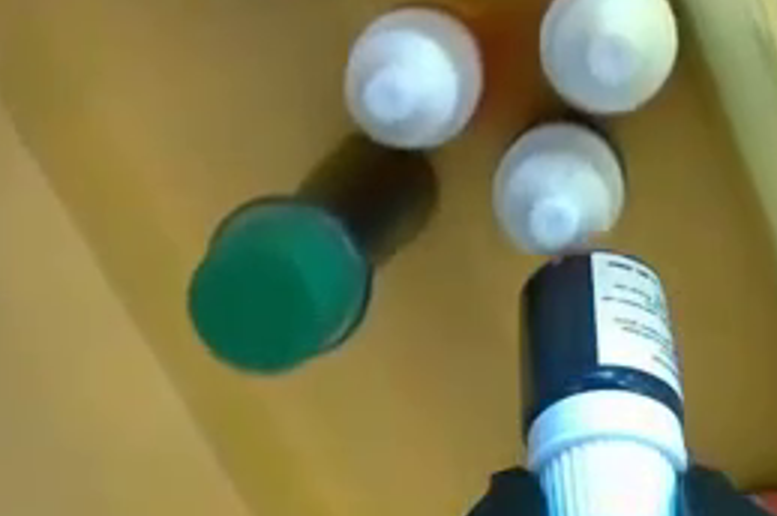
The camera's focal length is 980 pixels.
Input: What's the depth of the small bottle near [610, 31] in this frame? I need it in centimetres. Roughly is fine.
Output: 11
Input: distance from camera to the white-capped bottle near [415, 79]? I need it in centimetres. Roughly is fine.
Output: 12
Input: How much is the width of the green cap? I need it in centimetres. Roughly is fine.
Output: 2
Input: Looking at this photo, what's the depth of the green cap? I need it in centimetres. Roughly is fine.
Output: 11
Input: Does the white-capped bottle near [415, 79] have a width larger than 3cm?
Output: Nope.
